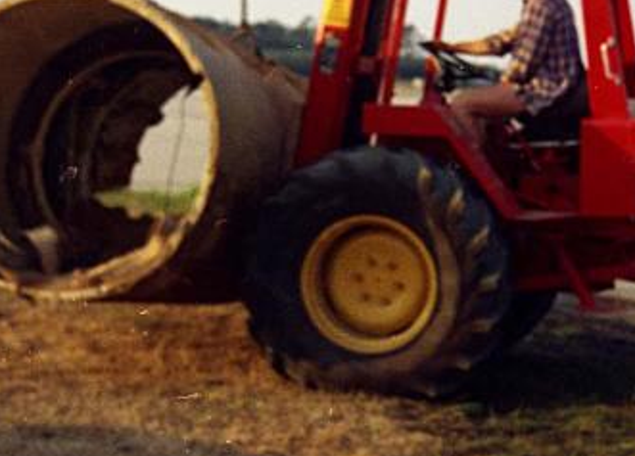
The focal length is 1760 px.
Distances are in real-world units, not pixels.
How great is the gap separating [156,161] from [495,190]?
59.8 feet

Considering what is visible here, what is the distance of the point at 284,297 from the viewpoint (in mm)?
8794

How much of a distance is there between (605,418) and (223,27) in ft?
9.90

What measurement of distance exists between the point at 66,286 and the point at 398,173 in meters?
1.79

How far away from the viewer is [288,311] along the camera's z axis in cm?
881

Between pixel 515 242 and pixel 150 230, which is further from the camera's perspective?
pixel 150 230

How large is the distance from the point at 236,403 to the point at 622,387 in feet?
7.24

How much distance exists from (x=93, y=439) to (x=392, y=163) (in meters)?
2.02

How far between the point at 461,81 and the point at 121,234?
283 centimetres

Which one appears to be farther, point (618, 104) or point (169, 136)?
point (169, 136)

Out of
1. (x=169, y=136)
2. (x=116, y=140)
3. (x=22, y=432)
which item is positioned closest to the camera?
(x=22, y=432)

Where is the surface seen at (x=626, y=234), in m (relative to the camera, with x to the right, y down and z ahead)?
(1.56, 0.03, 8.84)

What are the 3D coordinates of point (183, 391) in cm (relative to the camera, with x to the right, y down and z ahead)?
(-68, 83, 892)

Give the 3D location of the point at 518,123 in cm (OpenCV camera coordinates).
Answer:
(105, -54, 914)

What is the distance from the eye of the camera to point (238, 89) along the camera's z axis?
29.1 ft

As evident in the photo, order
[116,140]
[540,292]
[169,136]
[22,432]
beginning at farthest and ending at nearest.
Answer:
[169,136], [116,140], [540,292], [22,432]

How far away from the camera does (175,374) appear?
9.37 meters

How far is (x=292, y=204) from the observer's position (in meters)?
8.71

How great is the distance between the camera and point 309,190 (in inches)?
342

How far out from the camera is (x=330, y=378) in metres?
8.70

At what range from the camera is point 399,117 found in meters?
8.86

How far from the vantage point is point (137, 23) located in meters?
10.6
